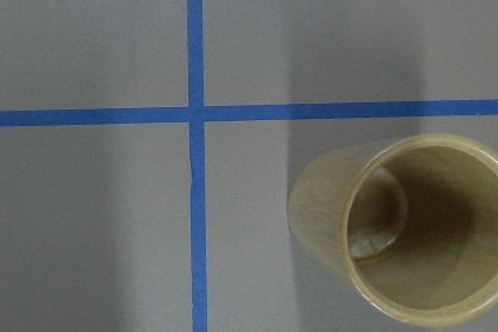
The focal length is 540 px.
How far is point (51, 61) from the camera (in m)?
0.348
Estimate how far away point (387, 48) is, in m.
0.346
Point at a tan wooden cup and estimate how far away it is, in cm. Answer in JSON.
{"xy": [429, 228], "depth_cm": 31.6}
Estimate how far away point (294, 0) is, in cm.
34.5
